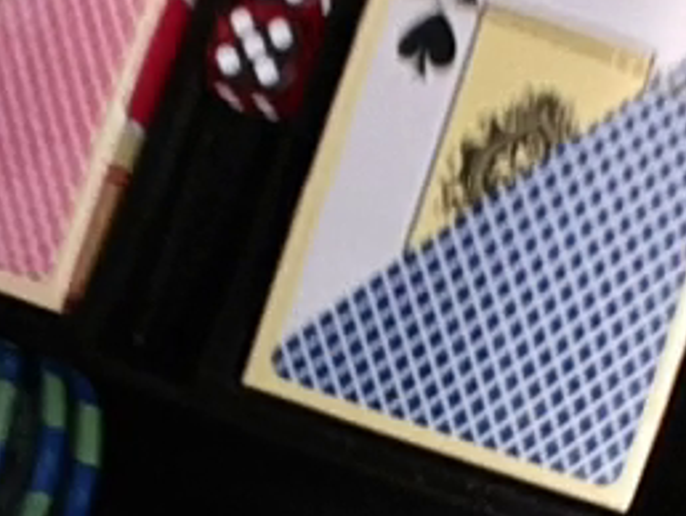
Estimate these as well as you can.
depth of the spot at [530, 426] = 14 centimetres
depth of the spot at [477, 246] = 14 centimetres
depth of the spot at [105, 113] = 15 centimetres
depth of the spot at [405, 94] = 14 centimetres
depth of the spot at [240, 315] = 15 centimetres
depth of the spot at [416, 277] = 14 centimetres
